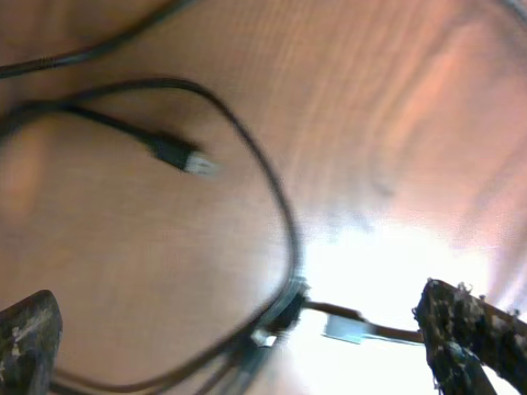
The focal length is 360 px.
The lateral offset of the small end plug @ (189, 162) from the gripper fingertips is 2.2 centimeters to the left.
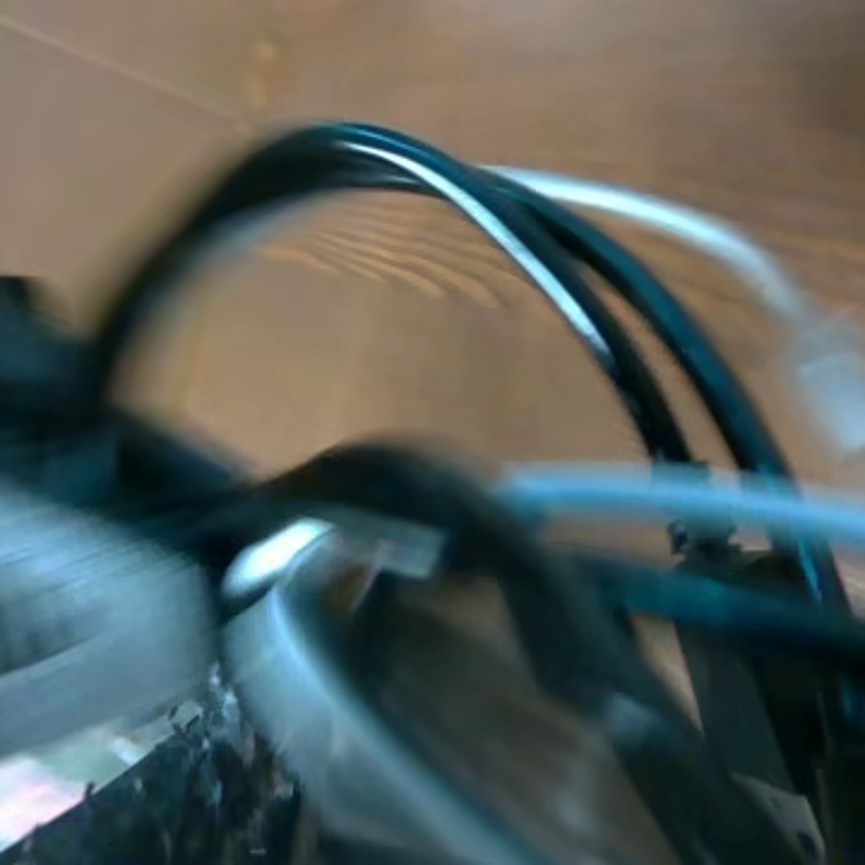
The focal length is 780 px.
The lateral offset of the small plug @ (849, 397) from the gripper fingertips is 11.5 centimeters to the right.
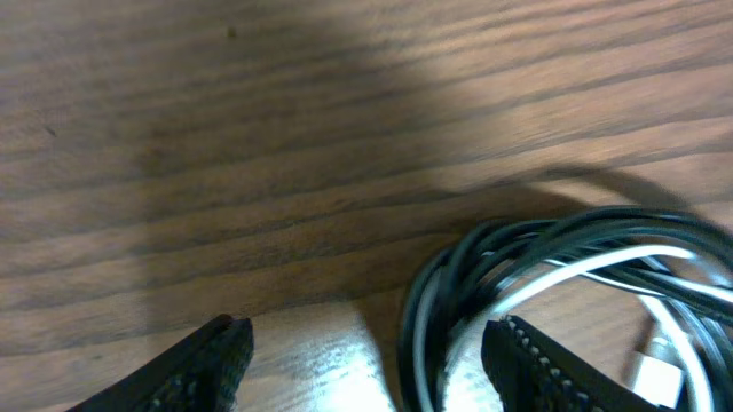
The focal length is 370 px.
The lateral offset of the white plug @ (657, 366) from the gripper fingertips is 10.1 centimeters to the right.
